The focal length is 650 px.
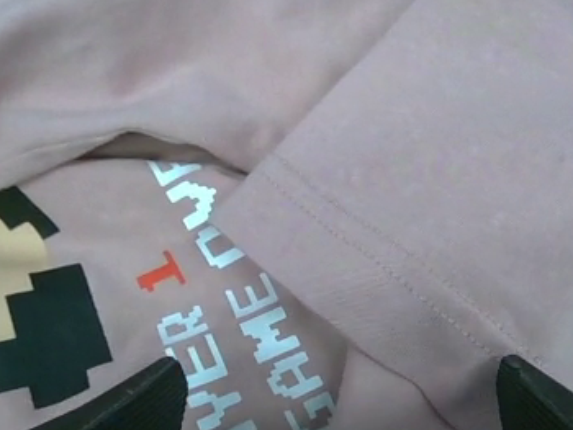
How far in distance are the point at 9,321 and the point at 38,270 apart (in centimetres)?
1.6

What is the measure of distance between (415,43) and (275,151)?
49mm

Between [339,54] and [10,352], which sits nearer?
[10,352]

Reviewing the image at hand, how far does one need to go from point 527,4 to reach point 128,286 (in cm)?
13.5

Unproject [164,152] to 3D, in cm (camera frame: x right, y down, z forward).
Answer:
(-3.4, -1.7, 19.0)

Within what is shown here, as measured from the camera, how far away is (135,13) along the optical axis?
19.2cm

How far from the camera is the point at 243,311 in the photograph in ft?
0.578

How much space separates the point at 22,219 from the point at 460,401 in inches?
5.11

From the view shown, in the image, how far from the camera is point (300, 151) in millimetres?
175

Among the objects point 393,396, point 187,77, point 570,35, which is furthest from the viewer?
point 187,77

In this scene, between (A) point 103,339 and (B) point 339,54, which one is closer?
(A) point 103,339

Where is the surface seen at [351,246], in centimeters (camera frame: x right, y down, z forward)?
(1.6, 0.8, 16.2)

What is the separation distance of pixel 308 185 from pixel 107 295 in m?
0.063

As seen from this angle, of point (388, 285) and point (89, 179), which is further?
point (89, 179)

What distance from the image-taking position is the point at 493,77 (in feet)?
0.565

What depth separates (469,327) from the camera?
5.91 inches

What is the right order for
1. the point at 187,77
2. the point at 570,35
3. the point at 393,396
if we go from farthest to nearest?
the point at 187,77 > the point at 570,35 > the point at 393,396

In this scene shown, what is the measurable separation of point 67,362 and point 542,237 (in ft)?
0.409

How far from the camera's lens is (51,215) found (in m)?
0.189

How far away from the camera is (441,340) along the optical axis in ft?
0.495

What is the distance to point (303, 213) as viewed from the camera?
16.9cm

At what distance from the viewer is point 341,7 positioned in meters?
0.202

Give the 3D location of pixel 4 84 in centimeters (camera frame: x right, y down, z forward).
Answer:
(-7.5, -3.4, 18.6)
